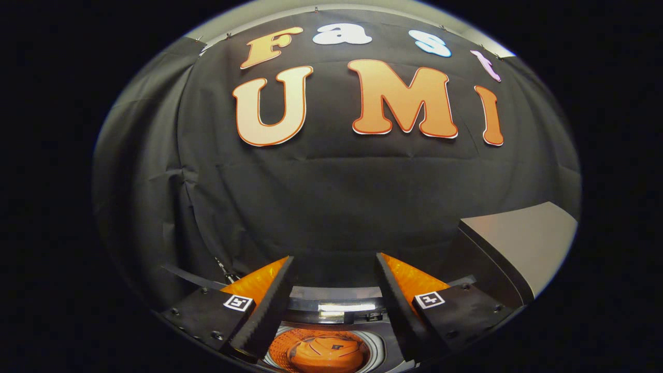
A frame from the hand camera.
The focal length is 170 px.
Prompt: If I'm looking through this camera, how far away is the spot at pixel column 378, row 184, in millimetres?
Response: Roughly 549 millimetres

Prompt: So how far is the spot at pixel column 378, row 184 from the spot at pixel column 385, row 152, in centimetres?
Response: Roughly 12.1 centimetres

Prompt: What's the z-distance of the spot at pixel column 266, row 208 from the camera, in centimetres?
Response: Roughly 63.0 centimetres

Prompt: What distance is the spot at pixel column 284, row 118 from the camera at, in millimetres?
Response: Roughly 503 millimetres

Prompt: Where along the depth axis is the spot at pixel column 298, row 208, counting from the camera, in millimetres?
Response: Roughly 611 millimetres

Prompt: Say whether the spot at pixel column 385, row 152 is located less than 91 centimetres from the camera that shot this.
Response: Yep

